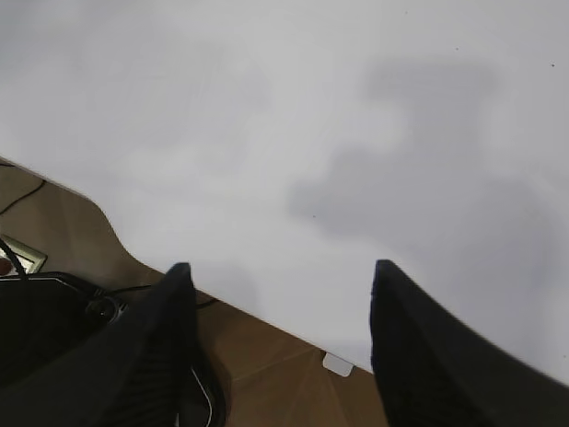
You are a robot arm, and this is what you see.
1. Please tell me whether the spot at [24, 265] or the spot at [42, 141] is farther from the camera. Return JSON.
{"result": "spot at [24, 265]"}
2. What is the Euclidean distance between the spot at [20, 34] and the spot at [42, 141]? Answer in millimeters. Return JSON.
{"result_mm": 95}
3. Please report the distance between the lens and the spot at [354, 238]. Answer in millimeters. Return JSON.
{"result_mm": 335}
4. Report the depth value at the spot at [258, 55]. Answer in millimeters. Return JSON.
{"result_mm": 367}
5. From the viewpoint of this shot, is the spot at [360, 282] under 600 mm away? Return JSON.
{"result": true}
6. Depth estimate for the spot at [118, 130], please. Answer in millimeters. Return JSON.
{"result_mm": 346}
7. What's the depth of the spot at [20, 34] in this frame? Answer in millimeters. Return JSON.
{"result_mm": 359}
